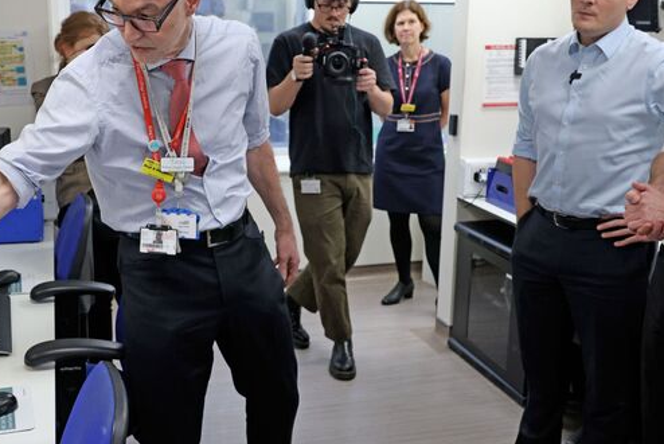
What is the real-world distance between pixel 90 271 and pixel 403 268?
2.40 m

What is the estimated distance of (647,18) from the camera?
3.61 metres

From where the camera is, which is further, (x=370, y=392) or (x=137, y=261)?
(x=370, y=392)

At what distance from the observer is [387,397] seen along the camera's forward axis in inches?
141

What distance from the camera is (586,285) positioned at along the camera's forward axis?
249 cm

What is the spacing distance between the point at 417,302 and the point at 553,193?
7.84 feet

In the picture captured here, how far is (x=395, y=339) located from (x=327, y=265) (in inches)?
30.4

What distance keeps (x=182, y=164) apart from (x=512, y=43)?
2.48m

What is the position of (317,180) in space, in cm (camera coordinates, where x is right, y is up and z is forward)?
(-6, 18, 360)

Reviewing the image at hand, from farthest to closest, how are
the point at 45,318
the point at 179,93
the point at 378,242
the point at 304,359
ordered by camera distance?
the point at 378,242 → the point at 304,359 → the point at 45,318 → the point at 179,93

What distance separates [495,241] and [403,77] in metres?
1.29

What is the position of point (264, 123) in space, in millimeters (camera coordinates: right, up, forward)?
(-189, 274, 2272)

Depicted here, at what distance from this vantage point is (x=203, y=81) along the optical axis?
1.98 m

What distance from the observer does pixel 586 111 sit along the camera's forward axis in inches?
96.6

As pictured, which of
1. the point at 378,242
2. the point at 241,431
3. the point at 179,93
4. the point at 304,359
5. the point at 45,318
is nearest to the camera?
the point at 179,93

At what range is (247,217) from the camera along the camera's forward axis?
6.94 feet

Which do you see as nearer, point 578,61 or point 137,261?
point 137,261

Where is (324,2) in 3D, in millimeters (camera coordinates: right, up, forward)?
(-32, 894, 3346)

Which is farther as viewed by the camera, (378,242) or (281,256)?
(378,242)

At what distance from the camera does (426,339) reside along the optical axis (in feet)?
14.0

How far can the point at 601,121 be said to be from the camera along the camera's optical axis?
7.96ft

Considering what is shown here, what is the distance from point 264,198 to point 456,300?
1882mm

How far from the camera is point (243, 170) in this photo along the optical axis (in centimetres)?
207
